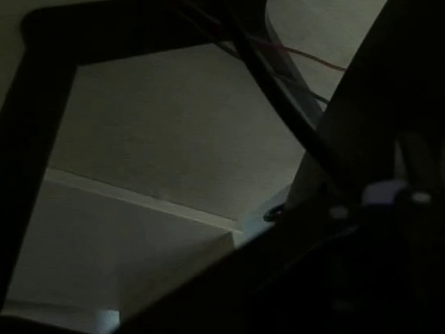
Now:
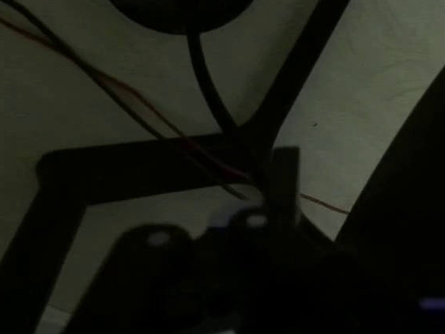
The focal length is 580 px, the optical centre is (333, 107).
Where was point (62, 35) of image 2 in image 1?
out of view
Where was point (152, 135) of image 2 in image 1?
out of view
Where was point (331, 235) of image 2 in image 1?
[328, 93]
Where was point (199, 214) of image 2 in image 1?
[194, 73]
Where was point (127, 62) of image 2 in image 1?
out of view
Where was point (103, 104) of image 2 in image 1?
out of view
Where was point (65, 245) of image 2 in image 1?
[61, 105]
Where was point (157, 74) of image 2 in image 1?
out of view
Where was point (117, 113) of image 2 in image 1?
out of view
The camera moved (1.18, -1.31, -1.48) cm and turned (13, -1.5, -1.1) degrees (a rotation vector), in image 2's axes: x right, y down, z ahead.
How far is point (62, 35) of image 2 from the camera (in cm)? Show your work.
Match in image 1: out of view, so can't triangulate
Depth: about 43.1 cm
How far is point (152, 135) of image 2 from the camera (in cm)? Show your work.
Match in image 1: out of view, so can't triangulate
Depth: about 50.2 cm
